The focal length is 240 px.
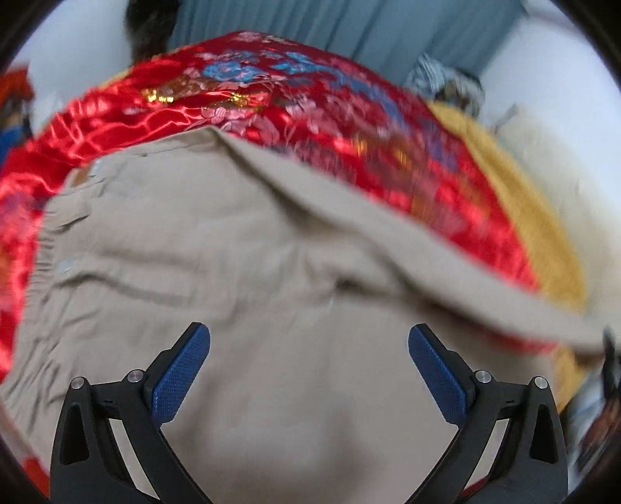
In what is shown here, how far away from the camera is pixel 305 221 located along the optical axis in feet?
0.780

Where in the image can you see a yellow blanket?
[523,201]

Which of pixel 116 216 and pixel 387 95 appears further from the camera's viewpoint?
pixel 387 95

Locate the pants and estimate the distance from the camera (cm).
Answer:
[233,252], 19.1 cm

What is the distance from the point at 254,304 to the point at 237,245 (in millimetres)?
52

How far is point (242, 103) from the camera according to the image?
13.00 inches

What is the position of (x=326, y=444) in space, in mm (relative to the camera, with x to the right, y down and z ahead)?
(15, 145, 140)

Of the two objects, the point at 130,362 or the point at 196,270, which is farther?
the point at 196,270

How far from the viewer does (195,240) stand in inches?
7.10

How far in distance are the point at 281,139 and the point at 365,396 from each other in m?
0.331

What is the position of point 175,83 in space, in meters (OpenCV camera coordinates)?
(-0.273, -0.355, 0.341)

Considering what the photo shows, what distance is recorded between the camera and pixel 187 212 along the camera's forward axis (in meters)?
0.190

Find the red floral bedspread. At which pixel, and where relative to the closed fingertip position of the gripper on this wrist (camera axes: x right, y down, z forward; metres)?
(248, 100), offset (-0.101, -0.302, 0.211)

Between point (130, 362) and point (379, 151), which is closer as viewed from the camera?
point (130, 362)

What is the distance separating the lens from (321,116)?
406 mm

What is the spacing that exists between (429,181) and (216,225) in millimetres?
446

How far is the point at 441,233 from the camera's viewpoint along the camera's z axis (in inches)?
14.18

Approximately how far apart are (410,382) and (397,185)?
309 mm

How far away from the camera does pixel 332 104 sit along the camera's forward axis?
47.1 centimetres

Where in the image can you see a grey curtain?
[349,26]

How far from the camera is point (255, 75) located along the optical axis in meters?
0.456
